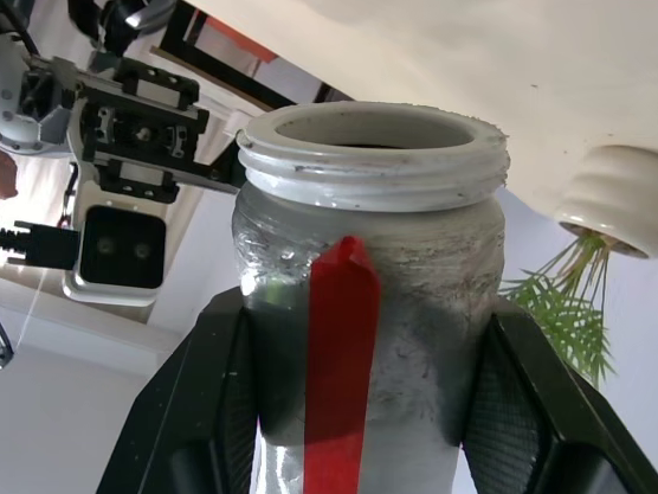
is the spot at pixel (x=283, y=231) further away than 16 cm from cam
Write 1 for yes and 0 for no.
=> 0
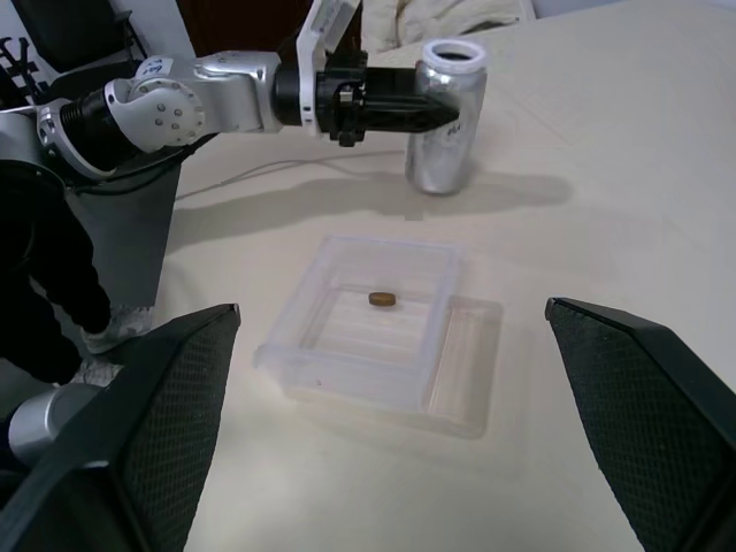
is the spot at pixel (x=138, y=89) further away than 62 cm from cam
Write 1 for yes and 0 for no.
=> 0
